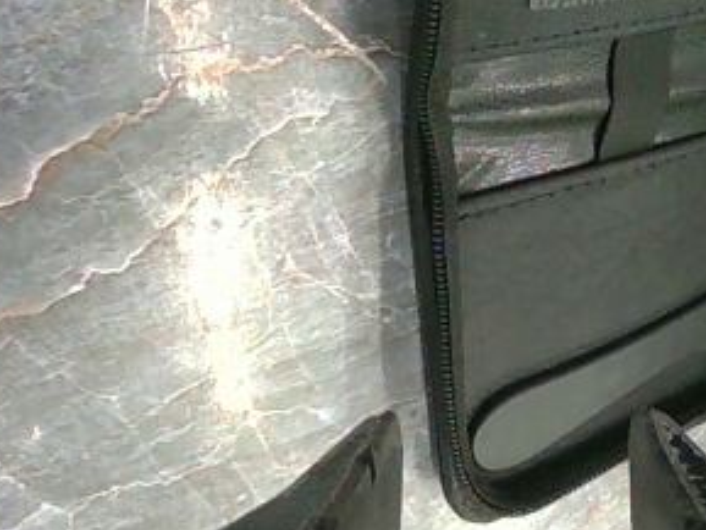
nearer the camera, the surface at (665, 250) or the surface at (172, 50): The surface at (172, 50)
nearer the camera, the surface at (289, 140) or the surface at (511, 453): The surface at (289, 140)
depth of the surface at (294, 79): 7.5 inches
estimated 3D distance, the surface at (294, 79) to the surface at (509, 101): 1.8 inches
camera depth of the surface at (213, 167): 7.5 inches
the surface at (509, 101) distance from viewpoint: 8.0 inches
